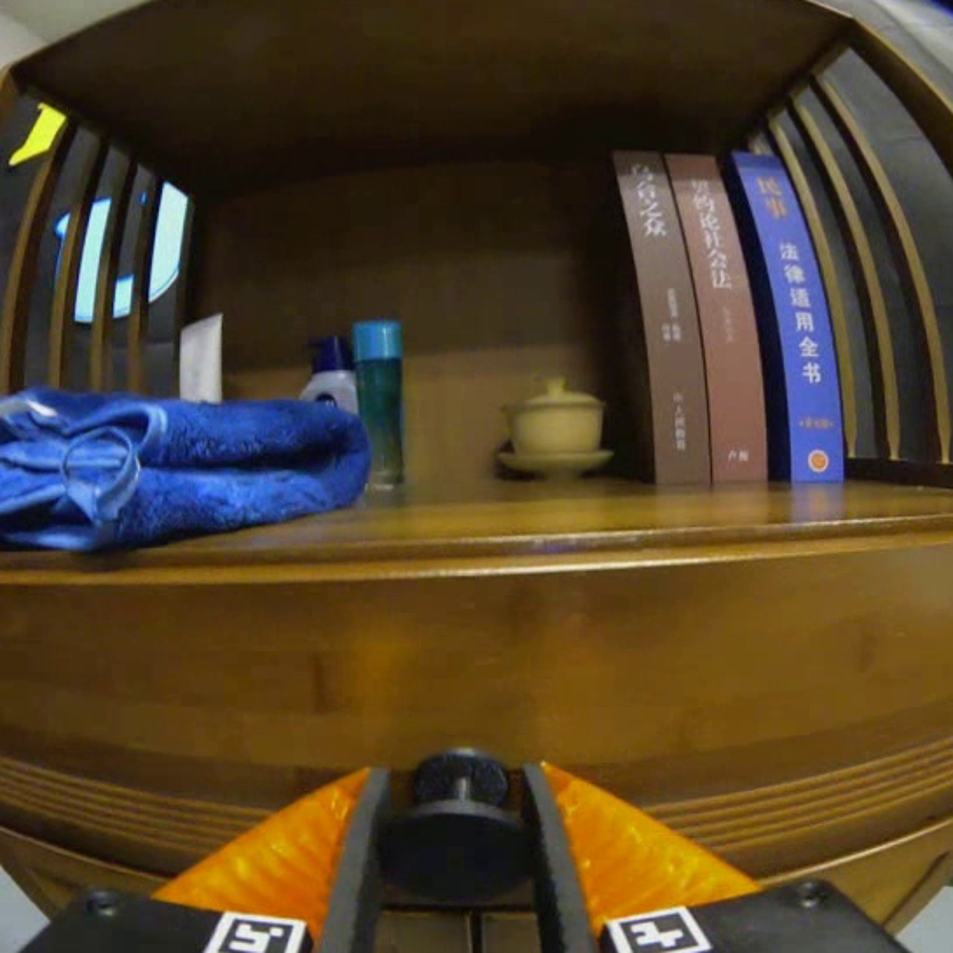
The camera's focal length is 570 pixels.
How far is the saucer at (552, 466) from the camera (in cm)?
41.0
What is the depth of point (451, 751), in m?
0.15
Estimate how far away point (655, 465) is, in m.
0.33
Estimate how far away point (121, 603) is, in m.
0.14
